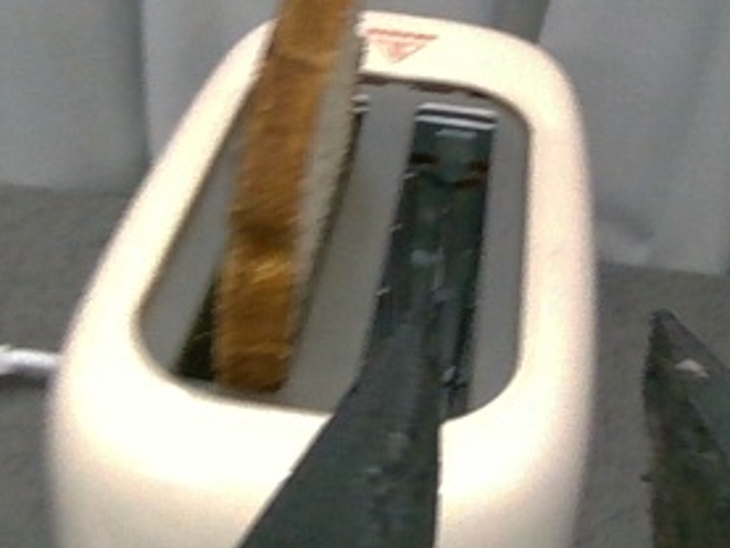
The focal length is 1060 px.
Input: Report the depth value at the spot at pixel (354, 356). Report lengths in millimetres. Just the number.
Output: 253
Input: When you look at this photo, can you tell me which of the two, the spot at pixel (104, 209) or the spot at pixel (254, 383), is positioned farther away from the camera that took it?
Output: spot at pixel (104, 209)
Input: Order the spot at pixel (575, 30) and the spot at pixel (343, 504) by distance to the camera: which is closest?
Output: spot at pixel (343, 504)
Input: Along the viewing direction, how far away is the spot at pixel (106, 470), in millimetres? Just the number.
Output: 234
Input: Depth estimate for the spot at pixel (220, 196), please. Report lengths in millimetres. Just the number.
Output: 298
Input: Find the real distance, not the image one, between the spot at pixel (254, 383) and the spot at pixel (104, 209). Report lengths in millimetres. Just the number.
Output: 341
